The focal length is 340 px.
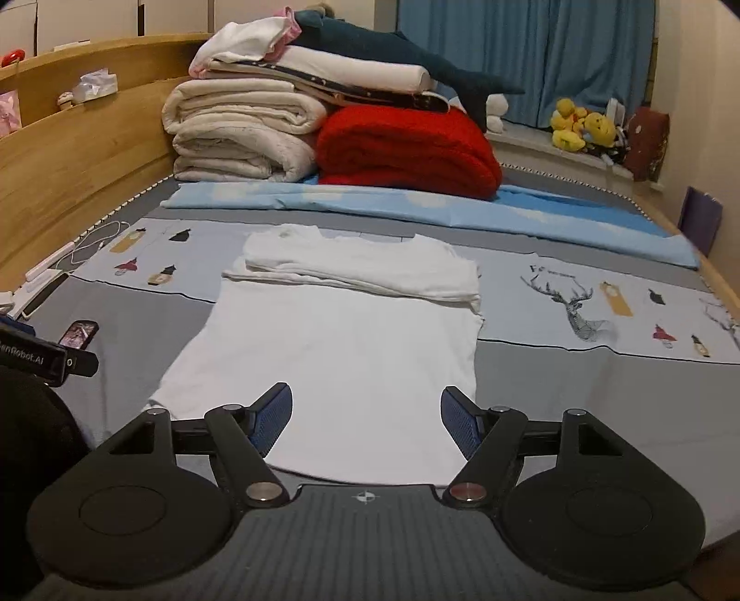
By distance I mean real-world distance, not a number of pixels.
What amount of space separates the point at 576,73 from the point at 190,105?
2123 millimetres

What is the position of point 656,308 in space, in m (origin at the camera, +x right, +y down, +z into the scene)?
(0.700, -0.004, 0.612)

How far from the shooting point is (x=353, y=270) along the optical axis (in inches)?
26.02

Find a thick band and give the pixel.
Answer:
(361, 271)

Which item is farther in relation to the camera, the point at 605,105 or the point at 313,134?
the point at 605,105

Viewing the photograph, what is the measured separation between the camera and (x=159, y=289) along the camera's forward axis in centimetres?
60.6

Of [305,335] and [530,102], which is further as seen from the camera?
[530,102]

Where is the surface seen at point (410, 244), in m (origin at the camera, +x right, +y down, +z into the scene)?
(0.098, -0.149, 0.765)

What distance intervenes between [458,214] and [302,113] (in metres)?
0.582

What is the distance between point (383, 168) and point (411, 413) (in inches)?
31.37

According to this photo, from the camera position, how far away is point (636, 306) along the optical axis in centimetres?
61.6

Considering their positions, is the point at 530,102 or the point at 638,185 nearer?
the point at 638,185

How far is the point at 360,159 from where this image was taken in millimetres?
975

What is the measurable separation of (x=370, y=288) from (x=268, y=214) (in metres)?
0.429

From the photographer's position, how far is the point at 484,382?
46.7 cm

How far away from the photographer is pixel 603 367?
0.477 metres

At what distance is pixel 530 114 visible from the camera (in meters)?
1.697

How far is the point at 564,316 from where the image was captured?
0.585m
